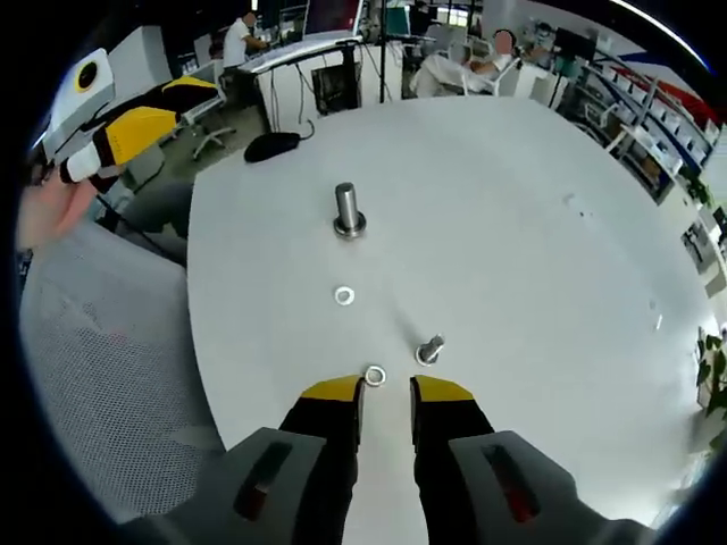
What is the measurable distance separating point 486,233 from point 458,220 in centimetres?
3.9

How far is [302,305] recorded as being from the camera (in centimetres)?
23.2

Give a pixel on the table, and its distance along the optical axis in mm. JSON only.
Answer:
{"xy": [534, 261], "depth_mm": 256}

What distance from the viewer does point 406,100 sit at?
1.676 feet

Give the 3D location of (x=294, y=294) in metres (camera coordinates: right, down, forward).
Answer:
(-0.089, 0.025, 0.239)

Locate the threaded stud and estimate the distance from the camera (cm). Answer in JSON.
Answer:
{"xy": [348, 211], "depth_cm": 23.8}

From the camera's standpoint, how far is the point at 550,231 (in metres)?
0.282

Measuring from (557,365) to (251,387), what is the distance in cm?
31.1

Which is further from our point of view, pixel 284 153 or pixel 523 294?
pixel 284 153

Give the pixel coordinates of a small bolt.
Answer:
(429, 350)

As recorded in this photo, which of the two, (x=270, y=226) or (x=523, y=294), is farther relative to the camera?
(x=270, y=226)

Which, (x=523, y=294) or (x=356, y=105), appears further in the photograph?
(x=356, y=105)

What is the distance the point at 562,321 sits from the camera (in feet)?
0.702

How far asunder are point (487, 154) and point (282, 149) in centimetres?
37.6

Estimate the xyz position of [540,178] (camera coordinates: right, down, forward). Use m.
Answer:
(0.293, -0.169, 0.347)

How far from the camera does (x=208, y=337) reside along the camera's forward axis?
21.1 cm

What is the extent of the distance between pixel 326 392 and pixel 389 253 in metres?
0.189

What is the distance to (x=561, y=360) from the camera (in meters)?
0.192

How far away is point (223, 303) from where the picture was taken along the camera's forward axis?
9.14 inches

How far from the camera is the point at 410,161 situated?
1.159ft
